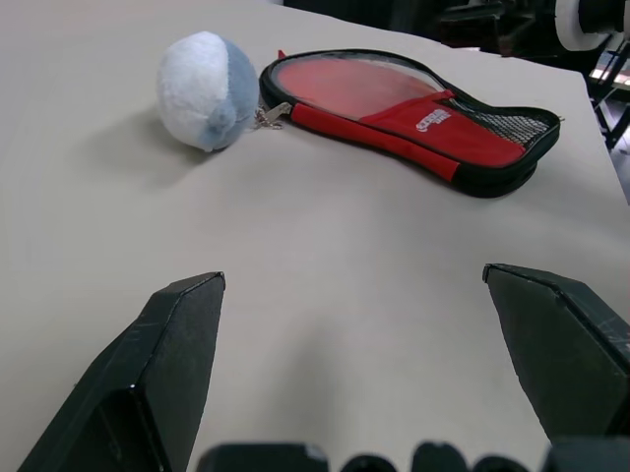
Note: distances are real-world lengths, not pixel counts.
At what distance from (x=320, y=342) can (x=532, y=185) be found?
0.220 m

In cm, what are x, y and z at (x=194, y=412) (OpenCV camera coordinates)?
(-2.5, 3.5, 7.7)

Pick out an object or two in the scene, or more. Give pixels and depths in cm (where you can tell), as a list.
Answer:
- paddle [340, 85]
- whitish ball [207, 88]: 22.8 cm
- case [413, 116]: 30.8 cm

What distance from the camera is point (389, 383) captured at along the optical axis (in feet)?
0.511

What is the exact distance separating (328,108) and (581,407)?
278mm

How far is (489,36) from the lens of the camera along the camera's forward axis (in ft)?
0.899

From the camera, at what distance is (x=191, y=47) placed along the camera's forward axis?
0.751ft

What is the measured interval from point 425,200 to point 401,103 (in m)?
0.111

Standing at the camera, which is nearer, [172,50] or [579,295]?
[579,295]

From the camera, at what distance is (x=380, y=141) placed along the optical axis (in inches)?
11.31

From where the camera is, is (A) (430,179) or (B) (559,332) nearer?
(B) (559,332)

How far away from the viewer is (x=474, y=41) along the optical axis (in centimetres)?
28.5

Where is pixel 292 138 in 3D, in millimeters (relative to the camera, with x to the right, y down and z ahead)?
(-18, -77, 302)

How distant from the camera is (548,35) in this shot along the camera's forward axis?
0.256m

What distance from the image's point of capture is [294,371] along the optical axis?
0.156 m

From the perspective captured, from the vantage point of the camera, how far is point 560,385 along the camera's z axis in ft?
0.236

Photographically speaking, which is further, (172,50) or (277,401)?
(172,50)
